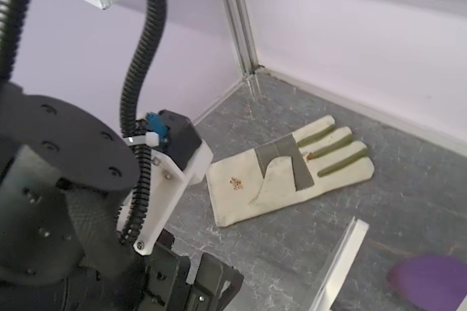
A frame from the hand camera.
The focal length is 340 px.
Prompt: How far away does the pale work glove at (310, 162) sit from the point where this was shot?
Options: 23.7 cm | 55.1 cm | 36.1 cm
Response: 55.1 cm

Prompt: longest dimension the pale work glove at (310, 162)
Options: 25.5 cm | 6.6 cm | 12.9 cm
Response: 25.5 cm

